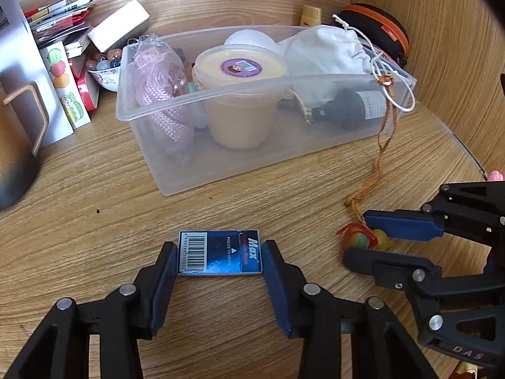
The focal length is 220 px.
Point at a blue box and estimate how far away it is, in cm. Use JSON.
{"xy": [219, 253], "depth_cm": 12.1}
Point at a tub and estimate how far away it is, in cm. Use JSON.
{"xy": [238, 101], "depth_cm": 11.0}
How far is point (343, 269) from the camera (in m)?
0.117
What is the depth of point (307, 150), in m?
0.172
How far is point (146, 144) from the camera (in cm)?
11.3
